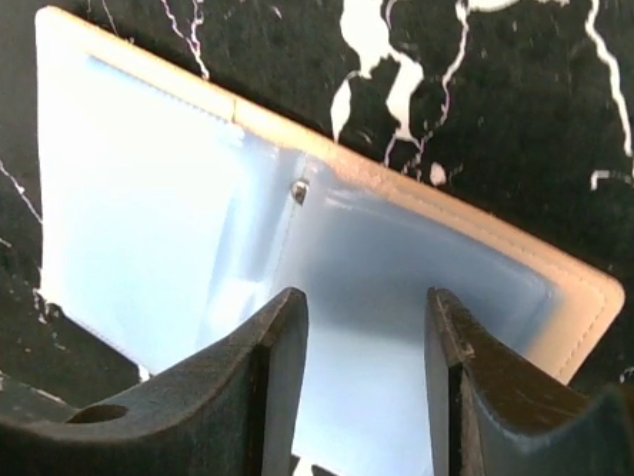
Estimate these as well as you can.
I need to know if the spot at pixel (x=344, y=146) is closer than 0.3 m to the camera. Yes.
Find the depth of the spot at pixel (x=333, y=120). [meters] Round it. 0.15
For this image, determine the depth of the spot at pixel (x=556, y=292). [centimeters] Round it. 14
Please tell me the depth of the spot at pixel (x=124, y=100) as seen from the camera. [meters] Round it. 0.17
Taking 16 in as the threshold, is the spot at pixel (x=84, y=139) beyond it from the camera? No.
